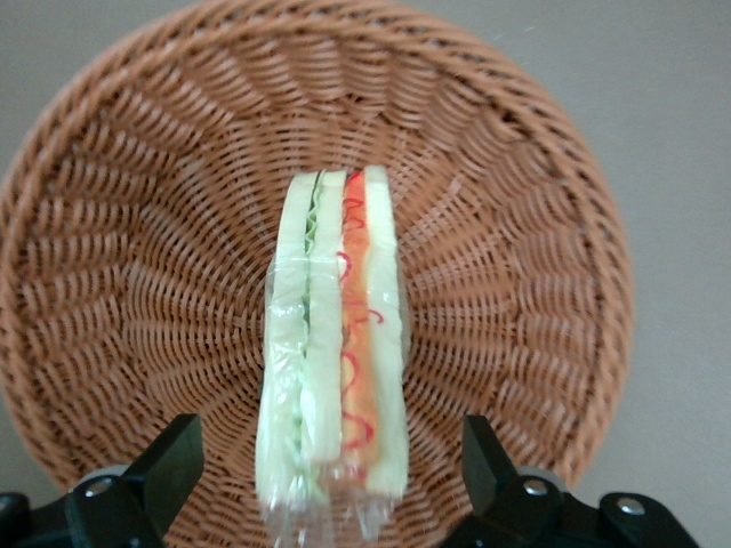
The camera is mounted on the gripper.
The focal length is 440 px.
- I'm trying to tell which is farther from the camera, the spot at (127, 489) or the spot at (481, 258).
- the spot at (481, 258)
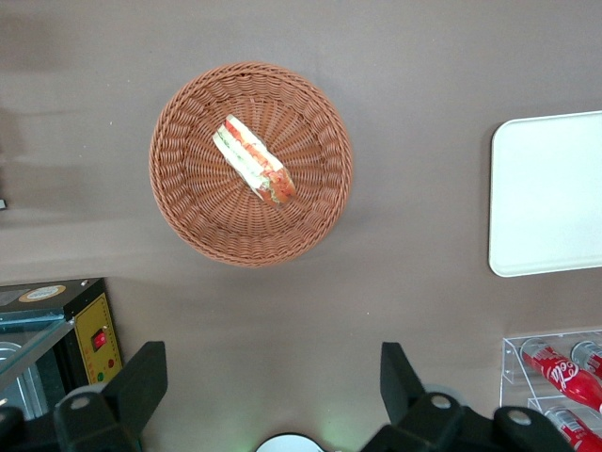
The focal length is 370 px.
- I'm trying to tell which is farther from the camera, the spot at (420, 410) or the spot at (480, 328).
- the spot at (480, 328)
